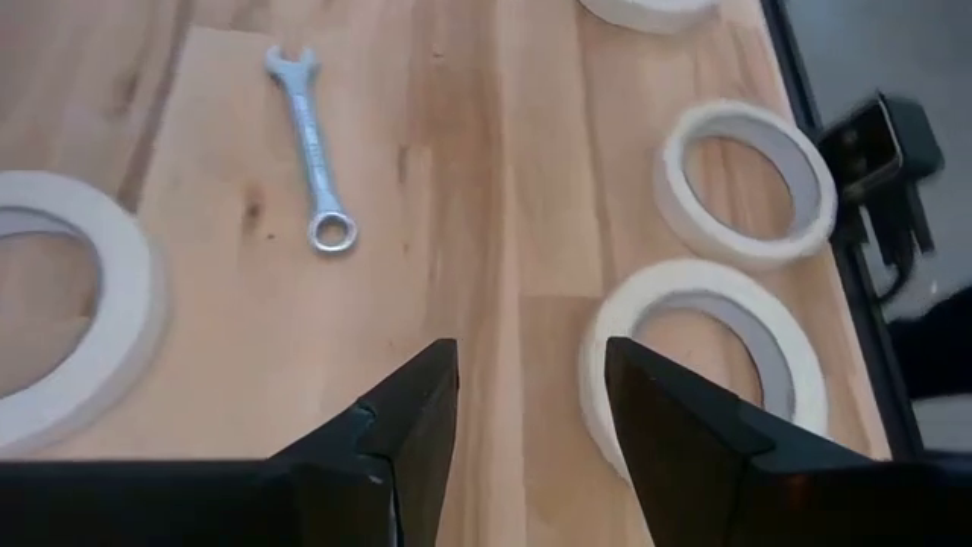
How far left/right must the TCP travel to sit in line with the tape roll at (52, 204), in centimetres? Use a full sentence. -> Laterally, the tape roll at (52, 204) lies away from the gripper tips by 19.1 centimetres left.
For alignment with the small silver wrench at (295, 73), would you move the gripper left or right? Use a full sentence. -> Relative to the end effector, the small silver wrench at (295, 73) falls on the left.
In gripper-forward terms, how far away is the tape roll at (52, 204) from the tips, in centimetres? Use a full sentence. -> The along-axis distance from the fingertips to the tape roll at (52, 204) works out to 10.2 centimetres.
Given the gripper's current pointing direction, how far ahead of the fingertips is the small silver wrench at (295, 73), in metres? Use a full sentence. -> The axial distance from the jaws to the small silver wrench at (295, 73) is 0.183 metres.
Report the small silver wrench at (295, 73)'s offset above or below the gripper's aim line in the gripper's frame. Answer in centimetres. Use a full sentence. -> For the arm to point straight at the small silver wrench at (295, 73), its up/down shift in the gripper's own frame is 6.9 centimetres up.
